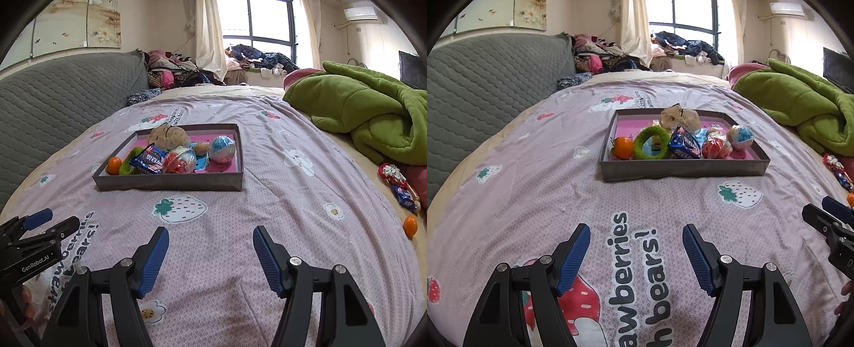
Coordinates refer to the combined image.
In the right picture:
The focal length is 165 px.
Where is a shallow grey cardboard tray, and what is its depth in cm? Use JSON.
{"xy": [683, 168], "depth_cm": 23.6}
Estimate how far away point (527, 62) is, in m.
0.62
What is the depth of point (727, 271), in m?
0.06
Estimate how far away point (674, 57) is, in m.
2.05
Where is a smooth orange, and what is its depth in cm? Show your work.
Position in the image: (623, 148)
Opposite edges: (613, 148), (633, 148)
Size in the image = 633 - 613 = 20 px
Actual size ≈ 3.3 cm
Depth = focal length * actual size / size in the image = 165 * 3.3 / 20 = 27.2 cm
